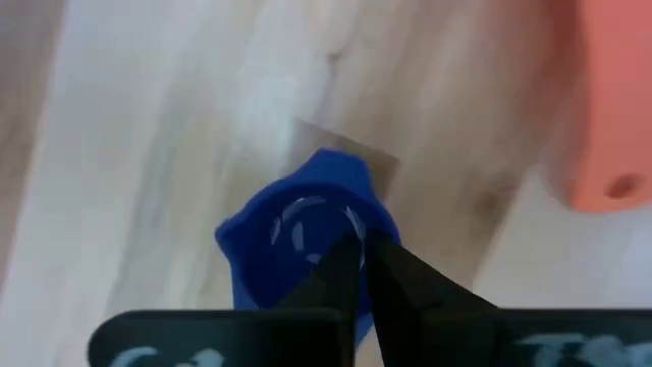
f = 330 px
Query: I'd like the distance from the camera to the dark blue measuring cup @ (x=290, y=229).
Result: 4.5 inches.
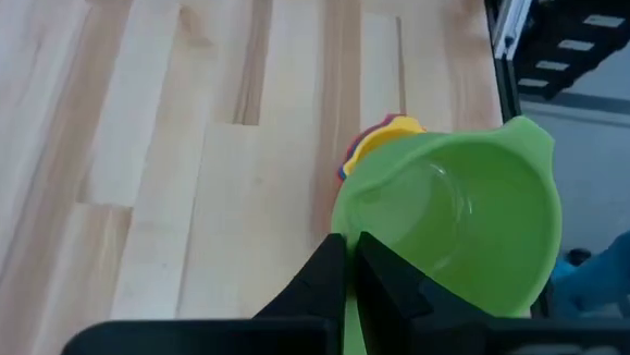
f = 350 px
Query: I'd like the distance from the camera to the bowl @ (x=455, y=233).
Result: 5.2 inches.
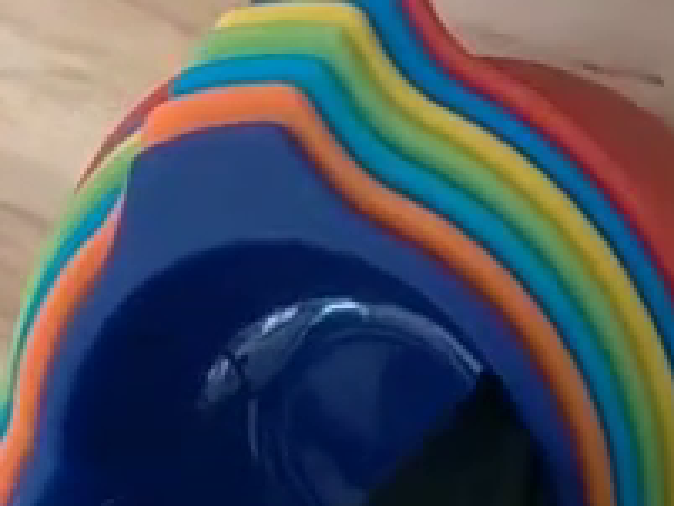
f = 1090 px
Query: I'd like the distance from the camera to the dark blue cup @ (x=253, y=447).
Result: 5.0 inches.
